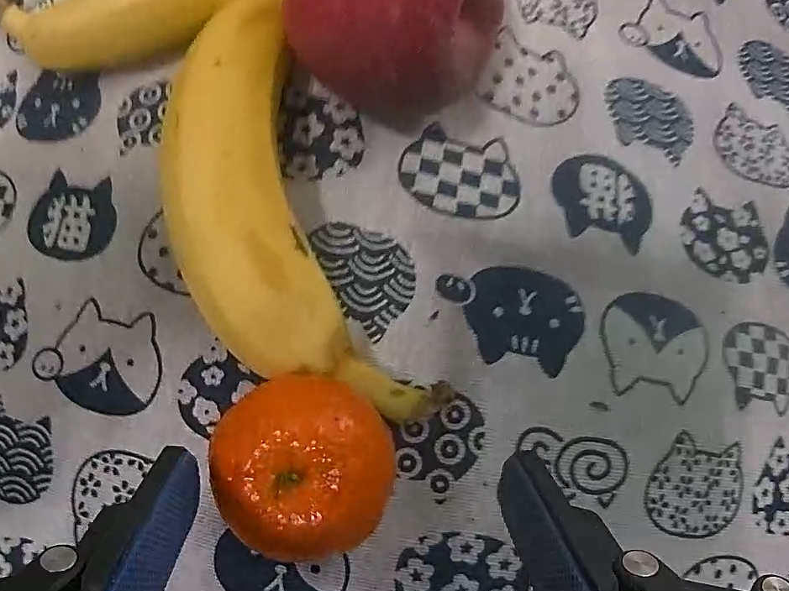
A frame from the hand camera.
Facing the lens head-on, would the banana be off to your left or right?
right
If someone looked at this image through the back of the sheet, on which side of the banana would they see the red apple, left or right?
left
